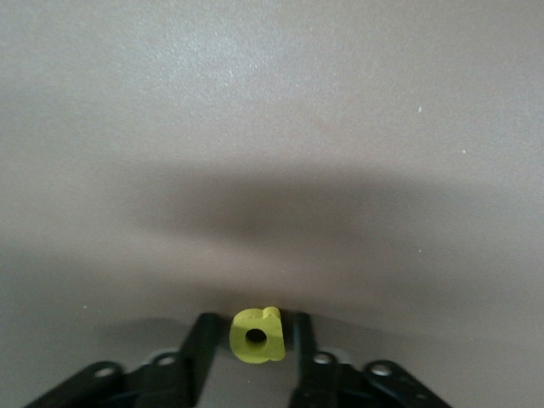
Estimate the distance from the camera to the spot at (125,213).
About 14.1 cm.
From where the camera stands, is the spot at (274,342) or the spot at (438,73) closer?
The spot at (438,73).
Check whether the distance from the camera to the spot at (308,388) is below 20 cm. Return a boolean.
True
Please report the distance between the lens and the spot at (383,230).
About 14.3 cm.
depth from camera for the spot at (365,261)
About 14.7 cm.
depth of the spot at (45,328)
About 15.4 cm.
